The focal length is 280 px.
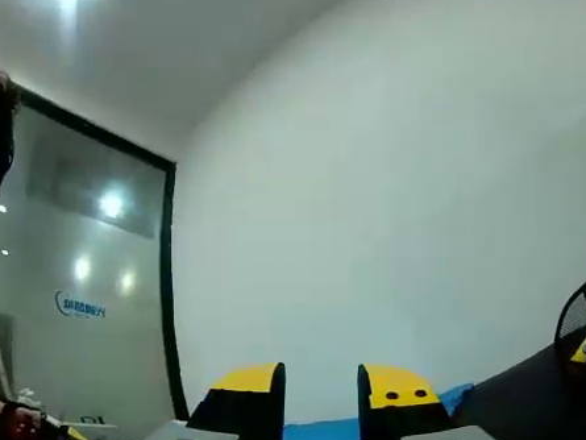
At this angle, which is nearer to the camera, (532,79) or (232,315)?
(532,79)

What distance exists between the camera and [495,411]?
212mm

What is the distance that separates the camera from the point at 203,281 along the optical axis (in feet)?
3.603

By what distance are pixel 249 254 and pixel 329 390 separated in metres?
0.522

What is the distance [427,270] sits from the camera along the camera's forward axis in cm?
55.4

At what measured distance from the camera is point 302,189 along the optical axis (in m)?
0.883

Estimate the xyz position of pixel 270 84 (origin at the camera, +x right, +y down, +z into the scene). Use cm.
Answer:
(-12.4, -66.7, 126.3)

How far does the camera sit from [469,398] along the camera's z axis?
0.324 m

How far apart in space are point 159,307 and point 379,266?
1.081 m

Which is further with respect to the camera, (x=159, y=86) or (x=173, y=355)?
(x=159, y=86)

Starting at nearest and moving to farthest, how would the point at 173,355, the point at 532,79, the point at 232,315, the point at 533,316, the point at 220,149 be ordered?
the point at 533,316 → the point at 532,79 → the point at 232,315 → the point at 173,355 → the point at 220,149

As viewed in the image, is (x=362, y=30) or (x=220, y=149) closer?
(x=362, y=30)

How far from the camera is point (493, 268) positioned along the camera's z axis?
457 mm

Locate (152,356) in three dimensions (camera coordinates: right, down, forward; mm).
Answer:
(-652, 592, 1029)

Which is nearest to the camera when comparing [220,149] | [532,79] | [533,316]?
[533,316]

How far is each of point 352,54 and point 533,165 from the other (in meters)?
0.808

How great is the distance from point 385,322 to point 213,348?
0.672 meters

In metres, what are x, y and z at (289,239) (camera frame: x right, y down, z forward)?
(-0.012, 0.058, 0.854)

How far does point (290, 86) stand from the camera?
3.761 feet

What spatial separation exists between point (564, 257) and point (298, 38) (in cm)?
151.5

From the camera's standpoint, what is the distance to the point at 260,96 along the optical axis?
1.290 m

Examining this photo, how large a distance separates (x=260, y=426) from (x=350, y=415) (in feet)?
2.172

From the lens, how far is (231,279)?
3.219ft
